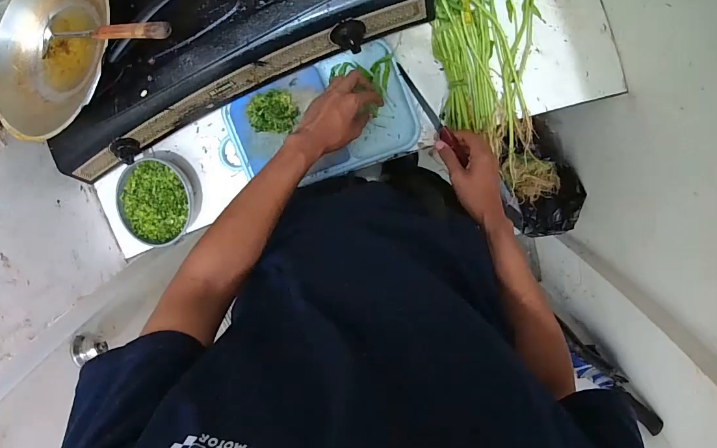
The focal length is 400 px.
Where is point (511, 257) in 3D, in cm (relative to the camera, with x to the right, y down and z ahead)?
(19.9, 4.2, 49.4)

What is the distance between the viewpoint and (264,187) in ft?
1.53

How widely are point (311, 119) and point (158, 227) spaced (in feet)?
1.17

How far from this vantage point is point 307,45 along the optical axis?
566mm

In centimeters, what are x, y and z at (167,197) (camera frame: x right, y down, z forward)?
(-34.0, -5.2, 65.9)

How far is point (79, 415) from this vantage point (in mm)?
228

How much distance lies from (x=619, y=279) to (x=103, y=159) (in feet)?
3.83

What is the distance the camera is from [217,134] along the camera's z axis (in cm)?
68.7

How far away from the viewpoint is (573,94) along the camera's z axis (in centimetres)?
64.4

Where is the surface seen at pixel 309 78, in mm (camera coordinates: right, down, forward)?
(-81, -245, 639)

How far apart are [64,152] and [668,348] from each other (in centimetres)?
123.7

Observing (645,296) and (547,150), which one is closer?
(645,296)

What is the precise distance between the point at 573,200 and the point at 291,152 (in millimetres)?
867

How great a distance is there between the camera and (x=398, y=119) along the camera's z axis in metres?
0.66

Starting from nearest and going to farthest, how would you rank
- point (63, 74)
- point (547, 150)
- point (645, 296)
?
point (63, 74) → point (645, 296) → point (547, 150)

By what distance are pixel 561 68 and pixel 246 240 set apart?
614 mm

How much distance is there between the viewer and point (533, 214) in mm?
1074

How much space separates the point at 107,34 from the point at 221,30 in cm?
17.3

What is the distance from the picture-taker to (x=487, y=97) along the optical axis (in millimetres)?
642

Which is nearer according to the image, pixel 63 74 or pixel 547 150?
pixel 63 74

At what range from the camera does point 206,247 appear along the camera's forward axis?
1.309 ft

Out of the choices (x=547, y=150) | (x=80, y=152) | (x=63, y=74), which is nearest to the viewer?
(x=63, y=74)
